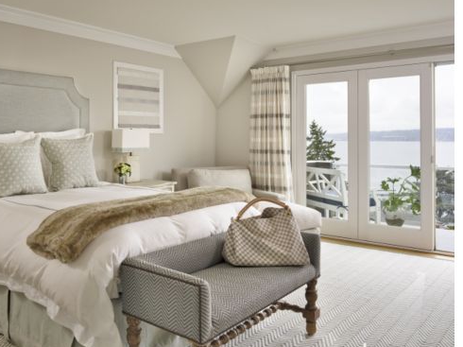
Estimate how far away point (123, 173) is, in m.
4.750
